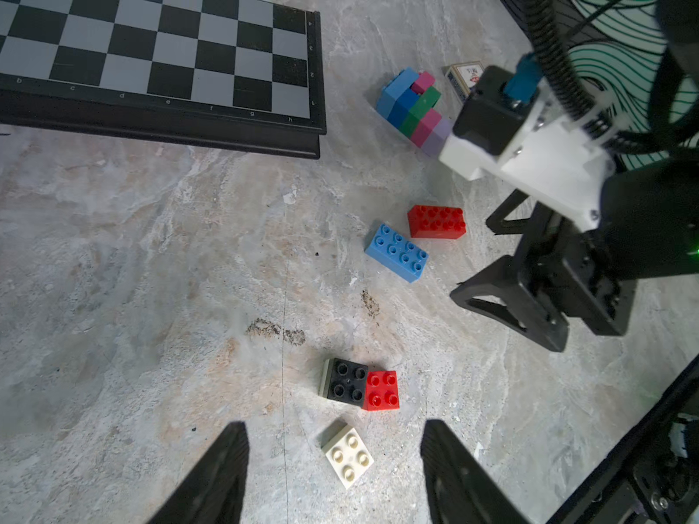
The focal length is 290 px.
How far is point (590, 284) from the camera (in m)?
0.17
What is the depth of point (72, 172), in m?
0.29
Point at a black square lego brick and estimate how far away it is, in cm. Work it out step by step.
Pixel: (343, 375)
Edges: (322, 376), (365, 386)
Size in pixels = sqrt((365 - 322)^2 + (386 - 376)^2) = 44 px
True size ≈ 3.8 cm
Distance = focal length * true size / size in pixels = 290 * 3.8 / 44 = 25.0 cm
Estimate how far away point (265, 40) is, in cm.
34.4
